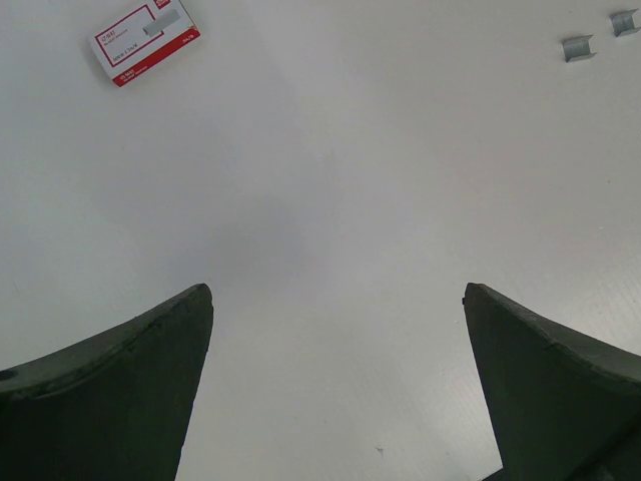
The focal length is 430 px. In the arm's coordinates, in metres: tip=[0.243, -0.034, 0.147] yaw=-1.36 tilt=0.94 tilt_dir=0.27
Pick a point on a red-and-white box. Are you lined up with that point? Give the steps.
Red-and-white box: pixel (155, 29)
Spot straight below the gripper: (358, 282)
Error right in the picture ≈ -0.135 m
Error up in the picture ≈ 0.173 m
Picture right, in the arm's axes = (cos(yaw), sin(yaw)) = (cos(-1.36), sin(-1.36)) = (0.209, -0.978)
Picture up, in the arm's axes = (-sin(yaw), cos(yaw)) = (0.978, 0.209)
Move = error right × picture right + error up × picture up = -0.135 × (0.209, -0.978) + 0.173 × (0.978, 0.209) = (0.141, 0.168) m
Target = tip + move = (0.243, -0.034) + (0.141, 0.168) = (0.384, 0.134) m
Length of the move = √(0.141² + 0.168²) = 0.219 m
Lined up (within 0.02 m)? 0.219 ≥ 0.02, so no
